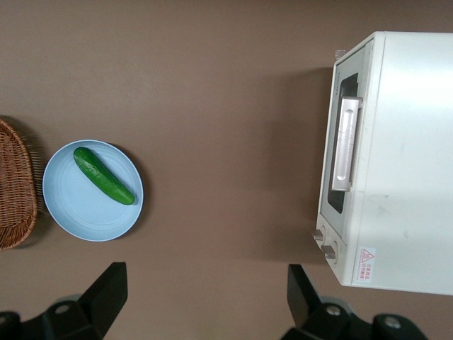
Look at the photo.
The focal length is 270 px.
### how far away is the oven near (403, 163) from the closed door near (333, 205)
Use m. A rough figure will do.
~0.13m

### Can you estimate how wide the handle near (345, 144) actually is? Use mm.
24mm

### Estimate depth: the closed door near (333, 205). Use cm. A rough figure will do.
It's about 46cm away.

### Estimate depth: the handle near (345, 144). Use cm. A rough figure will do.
38cm.

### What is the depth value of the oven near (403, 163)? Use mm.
366mm.

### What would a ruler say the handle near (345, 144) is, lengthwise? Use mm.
132mm or so.

